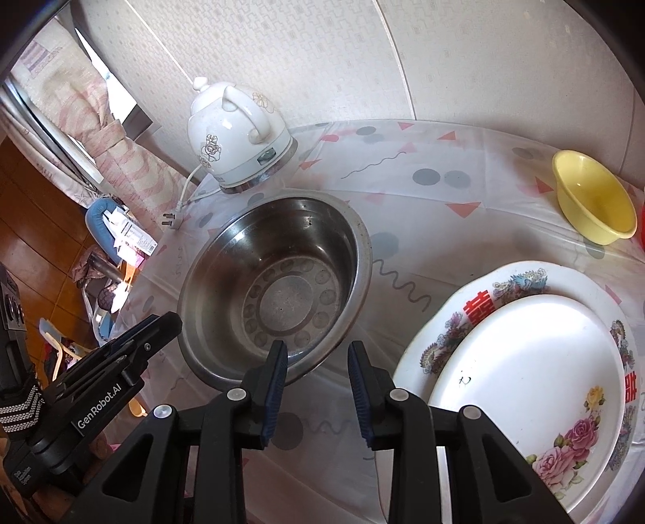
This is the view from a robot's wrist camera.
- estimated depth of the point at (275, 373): 94 mm.
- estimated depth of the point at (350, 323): 135 mm.
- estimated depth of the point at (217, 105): 257 mm.
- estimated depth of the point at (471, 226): 185 mm.
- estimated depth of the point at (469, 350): 115 mm.
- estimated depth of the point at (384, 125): 312 mm.
